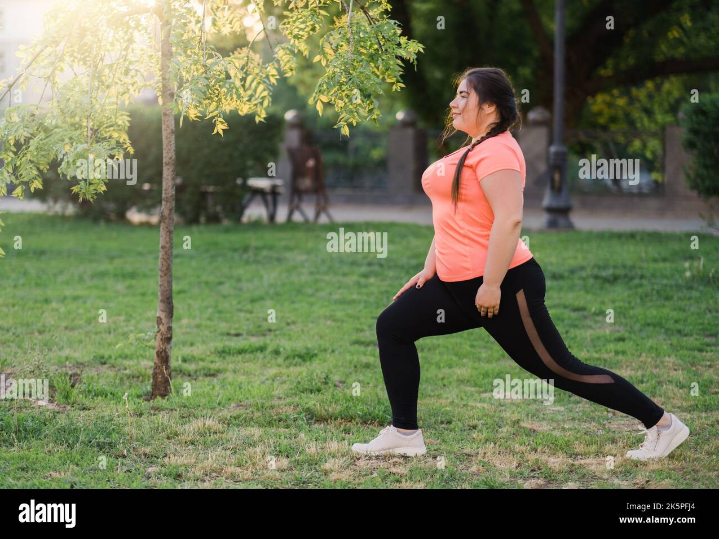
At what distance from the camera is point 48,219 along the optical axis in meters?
16.8

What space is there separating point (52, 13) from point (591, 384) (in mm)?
3767

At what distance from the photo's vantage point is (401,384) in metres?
4.67

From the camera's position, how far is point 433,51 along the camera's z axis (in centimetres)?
2287

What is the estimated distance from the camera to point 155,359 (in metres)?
5.87

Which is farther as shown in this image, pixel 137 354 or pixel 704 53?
pixel 704 53

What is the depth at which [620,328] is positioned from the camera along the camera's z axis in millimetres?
7999

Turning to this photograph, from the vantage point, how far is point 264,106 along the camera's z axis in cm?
611

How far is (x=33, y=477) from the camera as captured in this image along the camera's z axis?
14.6ft

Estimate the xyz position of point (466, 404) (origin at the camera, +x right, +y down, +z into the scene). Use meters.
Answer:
(0.72, 0.90, 5.87)

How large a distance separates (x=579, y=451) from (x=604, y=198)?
52.6 feet

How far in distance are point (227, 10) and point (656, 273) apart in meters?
6.37

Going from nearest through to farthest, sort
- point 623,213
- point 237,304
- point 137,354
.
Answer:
point 137,354, point 237,304, point 623,213

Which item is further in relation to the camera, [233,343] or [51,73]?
[233,343]

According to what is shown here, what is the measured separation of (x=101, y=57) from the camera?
548 cm

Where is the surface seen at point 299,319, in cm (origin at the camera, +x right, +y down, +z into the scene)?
(-58, 48, 840)

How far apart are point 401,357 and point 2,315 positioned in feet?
17.0

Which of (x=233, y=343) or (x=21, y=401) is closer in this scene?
(x=21, y=401)

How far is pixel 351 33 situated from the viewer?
5.15 meters

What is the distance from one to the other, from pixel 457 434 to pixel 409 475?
2.48 ft

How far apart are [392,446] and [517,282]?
1.17 metres

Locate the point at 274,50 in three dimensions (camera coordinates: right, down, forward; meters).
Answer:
(-0.57, -1.46, 5.84)
